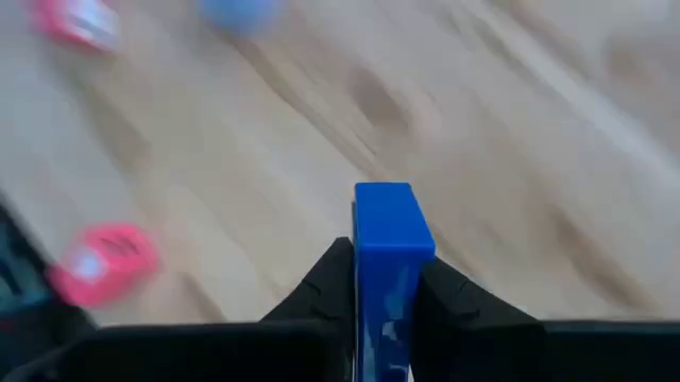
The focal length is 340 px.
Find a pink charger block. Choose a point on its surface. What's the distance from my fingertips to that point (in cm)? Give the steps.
Where the fingertips would meet: at (380, 248), depth: about 10.9 cm
Pink charger block: at (112, 259), depth: about 20.5 cm
Ahead = object depth - fingertip depth = 20.5 - 10.9 = 9.6 cm
Right of the fingertips: about -15.3 cm
Down from the fingertips: about 2.4 cm
Total distance = sqrt(ahead^2 + right^2 + down^2) = sqrt(9.6^2 + (-15.3)^2 + 2.4^2) = 18.2 cm
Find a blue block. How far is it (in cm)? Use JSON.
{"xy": [393, 238], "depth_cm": 7.7}
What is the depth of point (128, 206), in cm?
23.2
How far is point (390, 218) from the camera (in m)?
0.086
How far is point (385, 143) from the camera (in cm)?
17.3
